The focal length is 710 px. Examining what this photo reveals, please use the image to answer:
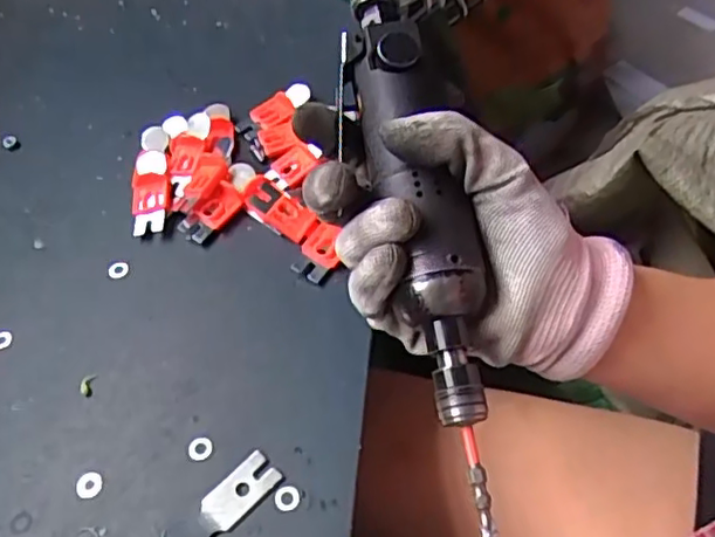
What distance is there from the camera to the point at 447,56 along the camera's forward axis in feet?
3.063

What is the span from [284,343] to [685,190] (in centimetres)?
40.2

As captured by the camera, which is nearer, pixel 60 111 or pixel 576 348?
pixel 576 348

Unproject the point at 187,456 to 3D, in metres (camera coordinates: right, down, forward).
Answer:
(-0.088, 0.098, 0.368)

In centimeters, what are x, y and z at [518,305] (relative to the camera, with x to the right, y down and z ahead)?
(6.4, 1.5, 28.1)

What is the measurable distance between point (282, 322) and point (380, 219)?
16.3 centimetres

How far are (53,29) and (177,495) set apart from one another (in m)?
0.486

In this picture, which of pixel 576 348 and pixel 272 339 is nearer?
pixel 576 348

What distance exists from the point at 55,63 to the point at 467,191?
47.4 cm

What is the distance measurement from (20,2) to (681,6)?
3.916ft

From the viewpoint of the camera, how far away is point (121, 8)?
0.652 m

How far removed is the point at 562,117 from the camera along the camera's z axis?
3.837 feet

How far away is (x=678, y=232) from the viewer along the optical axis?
782 millimetres

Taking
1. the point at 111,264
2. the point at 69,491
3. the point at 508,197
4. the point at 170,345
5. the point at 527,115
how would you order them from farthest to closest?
the point at 527,115
the point at 111,264
the point at 170,345
the point at 69,491
the point at 508,197

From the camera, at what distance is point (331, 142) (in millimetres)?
315

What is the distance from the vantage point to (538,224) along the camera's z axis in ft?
0.914

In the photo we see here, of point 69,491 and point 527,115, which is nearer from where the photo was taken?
point 69,491

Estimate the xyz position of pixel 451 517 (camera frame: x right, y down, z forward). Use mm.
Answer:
(58, 155, 449)

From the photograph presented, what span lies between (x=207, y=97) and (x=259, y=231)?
171mm

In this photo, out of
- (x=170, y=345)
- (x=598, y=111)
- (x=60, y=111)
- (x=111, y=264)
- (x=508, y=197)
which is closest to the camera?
(x=508, y=197)

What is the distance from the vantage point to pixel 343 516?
1.127 feet

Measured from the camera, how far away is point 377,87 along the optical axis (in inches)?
11.87

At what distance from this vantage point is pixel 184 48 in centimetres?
60.7
